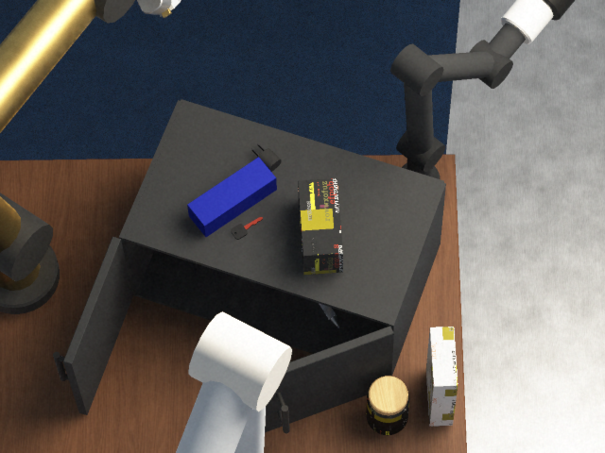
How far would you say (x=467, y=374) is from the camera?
179.86 inches

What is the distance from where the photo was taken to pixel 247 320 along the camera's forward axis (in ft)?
11.876

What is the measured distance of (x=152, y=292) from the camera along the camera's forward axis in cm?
364.4

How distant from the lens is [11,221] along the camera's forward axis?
3.416m

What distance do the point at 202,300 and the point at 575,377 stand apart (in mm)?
1193

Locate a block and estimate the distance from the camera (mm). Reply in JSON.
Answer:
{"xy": [232, 196], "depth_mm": 3421}

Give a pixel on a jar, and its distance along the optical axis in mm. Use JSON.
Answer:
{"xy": [388, 406], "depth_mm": 3450}

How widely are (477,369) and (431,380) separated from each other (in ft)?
3.768

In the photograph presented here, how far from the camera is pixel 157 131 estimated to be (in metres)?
4.137

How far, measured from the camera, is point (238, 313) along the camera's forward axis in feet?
11.893

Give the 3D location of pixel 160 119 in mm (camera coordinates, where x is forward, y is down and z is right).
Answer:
(4092, -199, -264)

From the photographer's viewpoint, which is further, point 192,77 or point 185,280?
point 192,77

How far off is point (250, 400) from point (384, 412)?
799 mm

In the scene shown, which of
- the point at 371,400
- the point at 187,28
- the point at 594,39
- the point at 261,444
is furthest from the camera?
the point at 594,39

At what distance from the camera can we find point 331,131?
414.2 centimetres

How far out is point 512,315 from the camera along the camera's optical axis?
4.622 metres

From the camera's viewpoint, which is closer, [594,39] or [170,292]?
[170,292]

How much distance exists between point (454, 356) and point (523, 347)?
1212 millimetres

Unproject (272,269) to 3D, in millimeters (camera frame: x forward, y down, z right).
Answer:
(3415, 67, -46)
